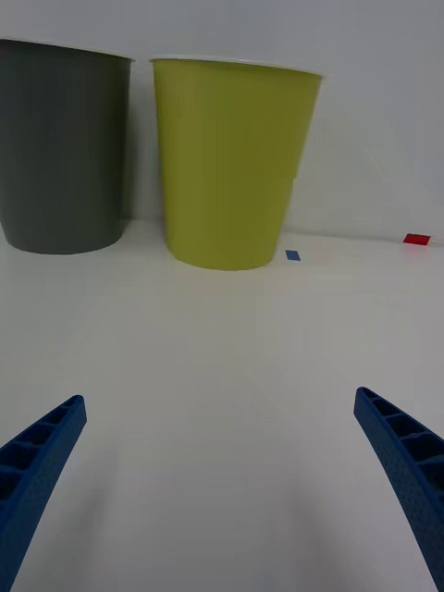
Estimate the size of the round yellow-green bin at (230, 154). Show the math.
True span ≈ 22.4 cm
Edges: (219, 268), (237, 62)
Apparent span = √((237 − 219)² + (268 − 62)²) = 207 px
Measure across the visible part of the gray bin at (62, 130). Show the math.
True span ≈ 22.5 cm
Edges: (53, 252), (65, 48)
Apparent span = √((65 − 53)² + (252 − 48)²) = 204 px
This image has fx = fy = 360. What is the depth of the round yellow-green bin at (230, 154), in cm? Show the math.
Distance = focal length × true span ÷ apparent span = 360 × 22.4 ÷ 207 = 39.0 cm
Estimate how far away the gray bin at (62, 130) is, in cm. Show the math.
Distance = focal length × true span ÷ apparent span = 360 × 22.5 ÷ 204 = 39.7 cm
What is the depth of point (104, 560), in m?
0.17
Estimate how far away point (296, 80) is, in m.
0.36
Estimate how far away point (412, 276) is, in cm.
51.3
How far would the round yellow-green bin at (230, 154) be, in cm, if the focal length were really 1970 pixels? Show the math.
Distance = focal length × true span ÷ apparent span = 1970 × 22.4 ÷ 207 = 213.2 cm
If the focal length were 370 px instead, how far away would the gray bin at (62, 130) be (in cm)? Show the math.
Distance = focal length × true span ÷ apparent span = 370 × 22.5 ÷ 204 = 40.8 cm
